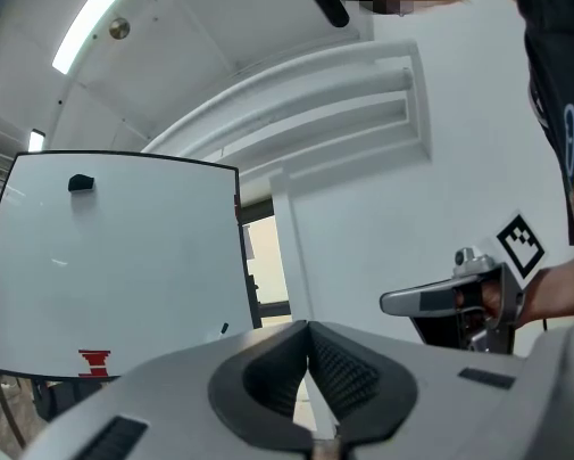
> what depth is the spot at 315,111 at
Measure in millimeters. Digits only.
1035
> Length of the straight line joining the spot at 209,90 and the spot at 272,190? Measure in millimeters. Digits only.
1813
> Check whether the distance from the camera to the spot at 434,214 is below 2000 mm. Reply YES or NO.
YES
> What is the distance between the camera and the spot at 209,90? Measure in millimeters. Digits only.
1744
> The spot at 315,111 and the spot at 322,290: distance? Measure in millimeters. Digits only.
1176
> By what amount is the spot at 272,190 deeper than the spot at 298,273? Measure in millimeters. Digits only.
178
